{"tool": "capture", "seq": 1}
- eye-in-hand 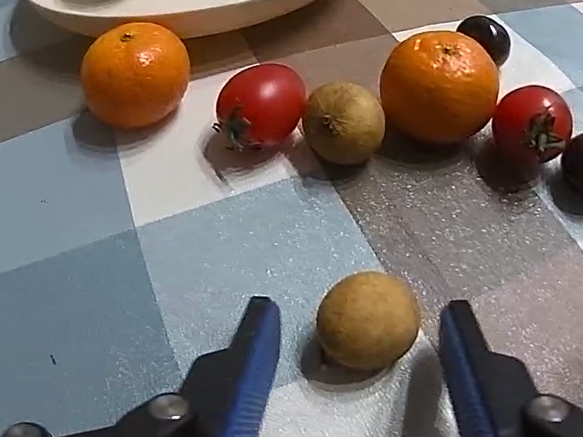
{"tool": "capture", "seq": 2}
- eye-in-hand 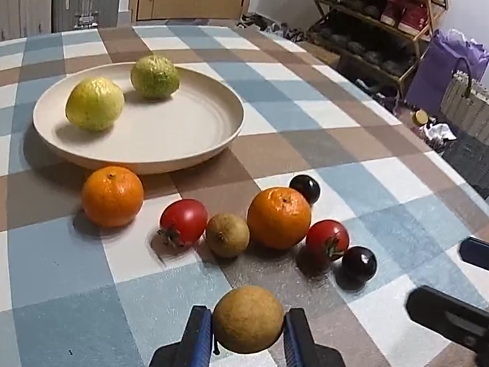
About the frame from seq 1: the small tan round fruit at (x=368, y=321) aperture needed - 2.5cm
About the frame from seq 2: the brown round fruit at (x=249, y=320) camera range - 11.6cm
